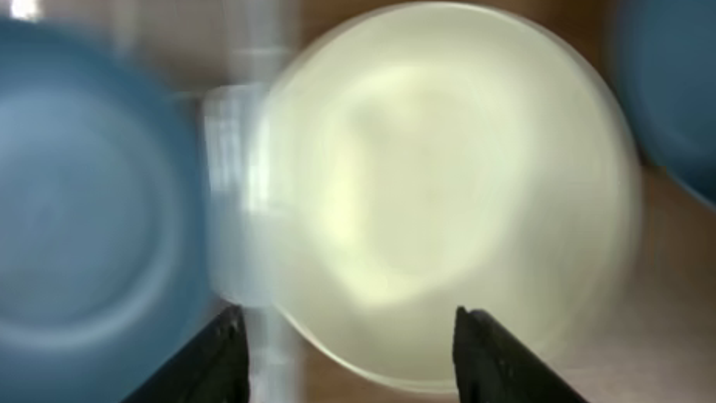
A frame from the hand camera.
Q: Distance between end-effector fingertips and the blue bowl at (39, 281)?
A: 25.3 centimeters
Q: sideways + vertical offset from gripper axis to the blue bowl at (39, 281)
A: 17.8 centimeters left / 10.9 centimeters down
